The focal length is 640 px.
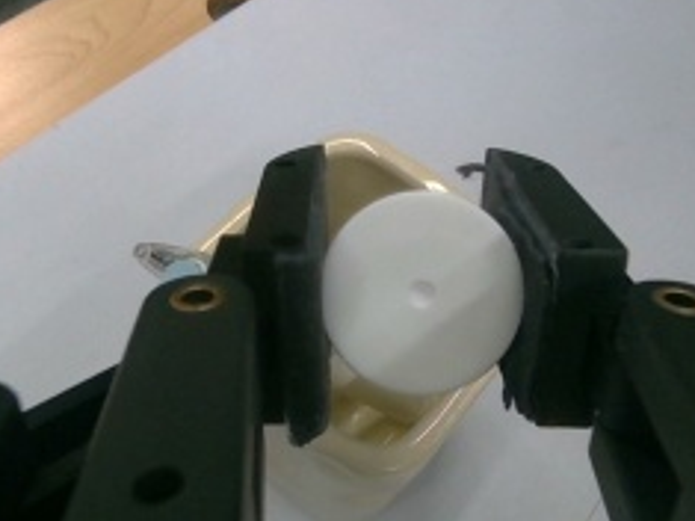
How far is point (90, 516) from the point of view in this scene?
5.1cm

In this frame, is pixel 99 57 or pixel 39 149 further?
pixel 99 57

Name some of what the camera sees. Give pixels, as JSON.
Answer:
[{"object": "cream cup", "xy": [385, 442]}]

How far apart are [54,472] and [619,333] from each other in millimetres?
68

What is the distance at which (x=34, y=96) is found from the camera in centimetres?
34.8

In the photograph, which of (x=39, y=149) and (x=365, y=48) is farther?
(x=365, y=48)

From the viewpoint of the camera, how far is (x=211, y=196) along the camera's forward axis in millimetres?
303

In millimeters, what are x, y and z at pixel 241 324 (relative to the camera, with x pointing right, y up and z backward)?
(-12, -7, -75)

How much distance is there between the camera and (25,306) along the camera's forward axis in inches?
10.63

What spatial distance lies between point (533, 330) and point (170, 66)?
0.984ft

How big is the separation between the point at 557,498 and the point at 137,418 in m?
0.23

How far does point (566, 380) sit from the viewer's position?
0.09m

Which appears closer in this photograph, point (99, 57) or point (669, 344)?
point (669, 344)

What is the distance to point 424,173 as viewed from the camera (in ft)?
0.61

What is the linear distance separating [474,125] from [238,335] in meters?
0.29

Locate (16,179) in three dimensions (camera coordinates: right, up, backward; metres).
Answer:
(-0.153, 0.038, -0.299)

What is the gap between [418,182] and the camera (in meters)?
0.18

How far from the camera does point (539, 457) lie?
0.26 m
